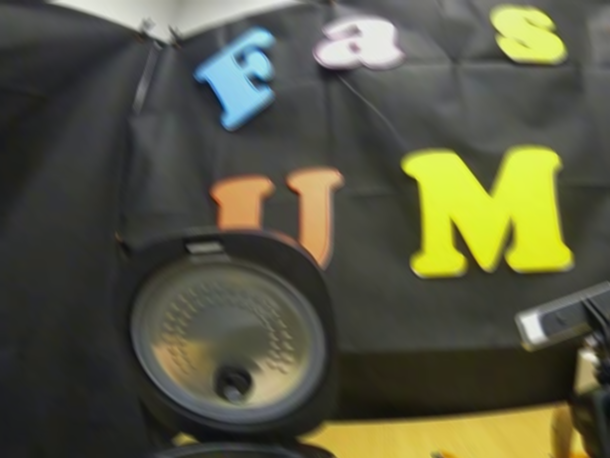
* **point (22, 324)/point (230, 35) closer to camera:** Point (22, 324).
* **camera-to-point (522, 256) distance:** 0.68 meters.
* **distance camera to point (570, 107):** 0.68 meters.
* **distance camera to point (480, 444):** 0.52 meters.
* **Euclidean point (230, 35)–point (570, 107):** 0.97 meters.
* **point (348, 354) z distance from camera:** 0.76 meters.
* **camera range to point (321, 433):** 0.68 meters.
